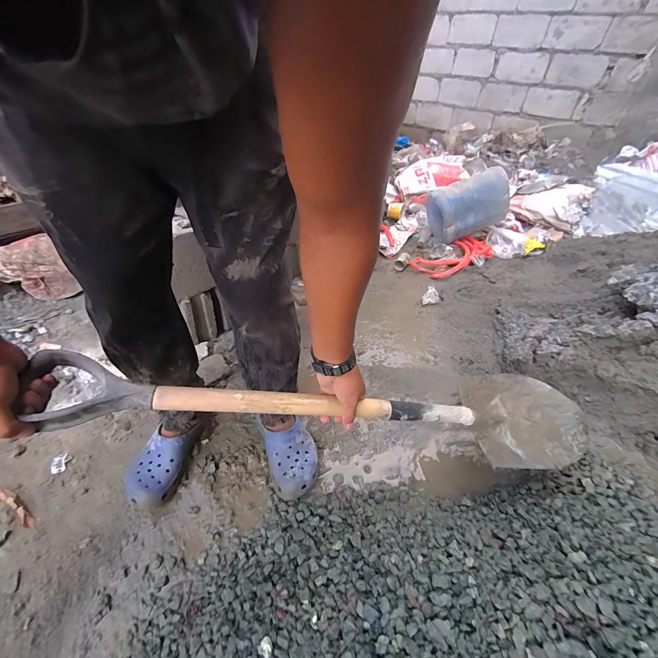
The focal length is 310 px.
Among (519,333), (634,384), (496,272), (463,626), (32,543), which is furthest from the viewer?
(496,272)

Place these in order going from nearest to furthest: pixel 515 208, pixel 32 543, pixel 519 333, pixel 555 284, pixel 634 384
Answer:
pixel 32 543 < pixel 634 384 < pixel 519 333 < pixel 555 284 < pixel 515 208

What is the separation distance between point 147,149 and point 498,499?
90.5cm

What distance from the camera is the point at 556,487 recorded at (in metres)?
0.694

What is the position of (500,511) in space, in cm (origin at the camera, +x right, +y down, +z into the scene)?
(36.1, 38.3, 64.6)

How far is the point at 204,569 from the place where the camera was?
61.4 centimetres

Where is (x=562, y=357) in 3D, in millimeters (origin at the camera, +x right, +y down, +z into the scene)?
(631, 78, 831)

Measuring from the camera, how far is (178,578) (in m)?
0.602

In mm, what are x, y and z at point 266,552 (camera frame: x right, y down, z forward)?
(-125, 444, 610)

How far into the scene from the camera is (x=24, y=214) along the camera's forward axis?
126.3cm

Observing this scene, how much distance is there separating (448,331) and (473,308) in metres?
0.135

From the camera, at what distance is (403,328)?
118.7 centimetres

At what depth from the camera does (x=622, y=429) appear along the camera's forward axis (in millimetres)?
772

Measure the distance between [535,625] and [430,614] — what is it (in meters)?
0.142

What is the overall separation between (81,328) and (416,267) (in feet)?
4.458

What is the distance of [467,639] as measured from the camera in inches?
16.64

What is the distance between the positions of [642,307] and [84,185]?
4.165 ft

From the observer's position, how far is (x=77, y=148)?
1.198ft

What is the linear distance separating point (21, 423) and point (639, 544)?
99.1 cm

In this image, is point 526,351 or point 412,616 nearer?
point 412,616

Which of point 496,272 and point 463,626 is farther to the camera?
point 496,272

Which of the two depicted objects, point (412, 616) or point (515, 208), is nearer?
point (412, 616)

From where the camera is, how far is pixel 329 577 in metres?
0.530
